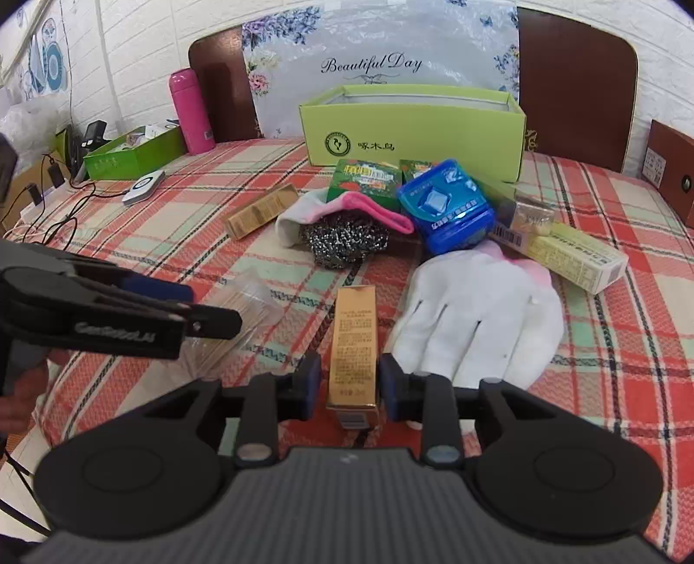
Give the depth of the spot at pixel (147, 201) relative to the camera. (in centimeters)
43.5 centimeters
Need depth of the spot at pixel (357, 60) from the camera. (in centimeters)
44.5 centimeters
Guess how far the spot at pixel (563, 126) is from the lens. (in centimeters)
38.8 centimeters
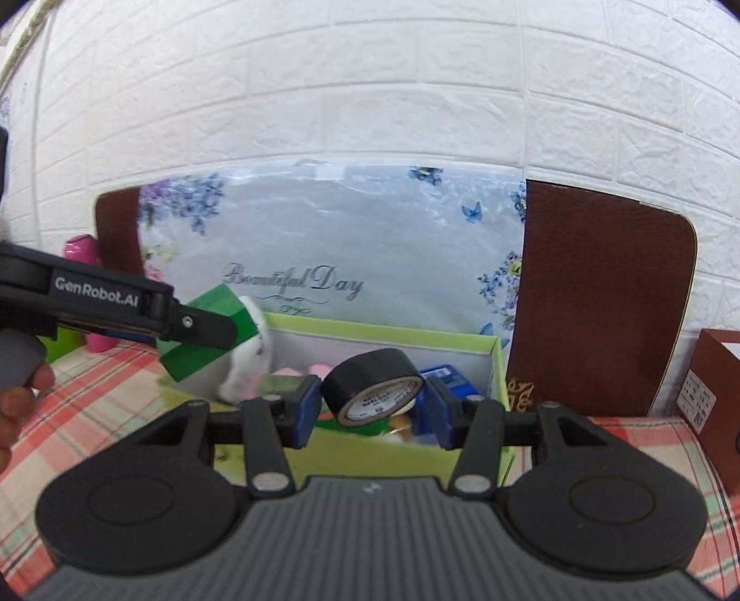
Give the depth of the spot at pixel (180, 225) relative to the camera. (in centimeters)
38.4 centimeters
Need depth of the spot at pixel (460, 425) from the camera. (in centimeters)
9.1 centimeters
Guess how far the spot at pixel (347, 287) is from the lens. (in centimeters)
35.3 centimeters
